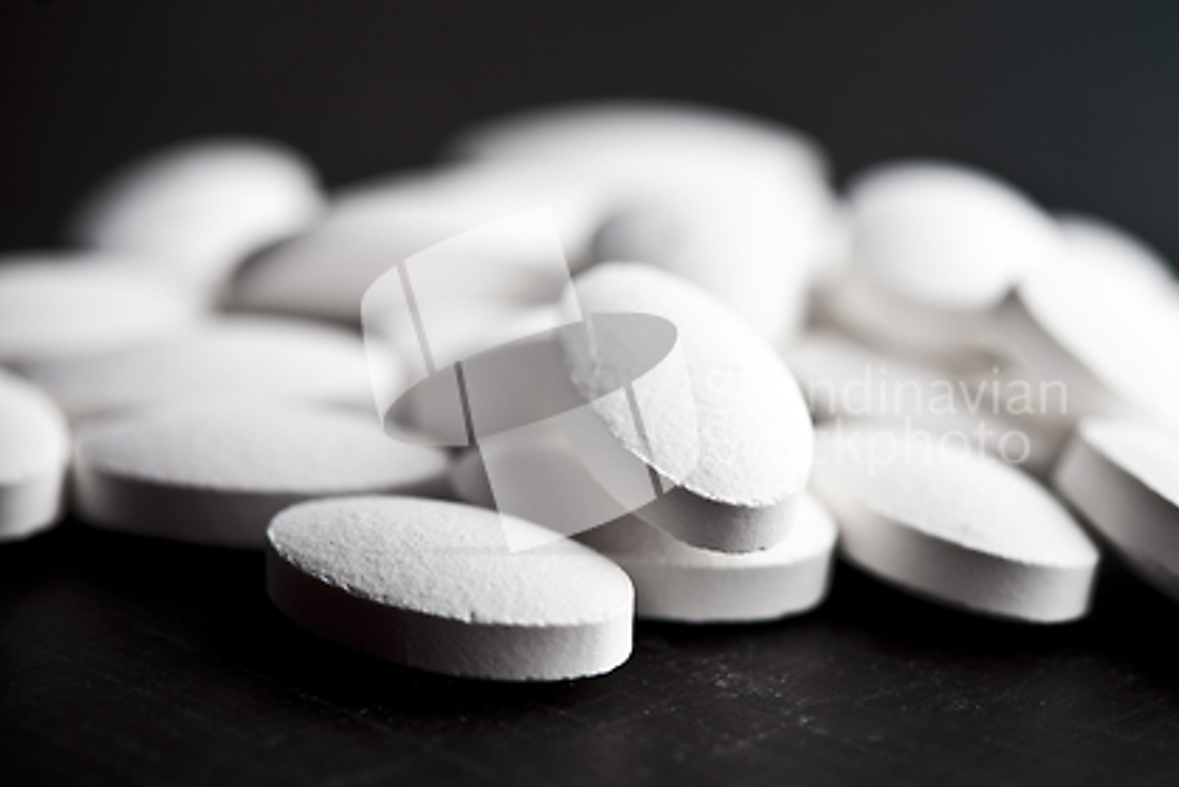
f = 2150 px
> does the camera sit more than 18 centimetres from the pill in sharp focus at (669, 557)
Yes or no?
No
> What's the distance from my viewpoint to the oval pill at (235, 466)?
About 10.1 centimetres
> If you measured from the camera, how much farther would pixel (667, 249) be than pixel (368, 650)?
About 2.4 centimetres
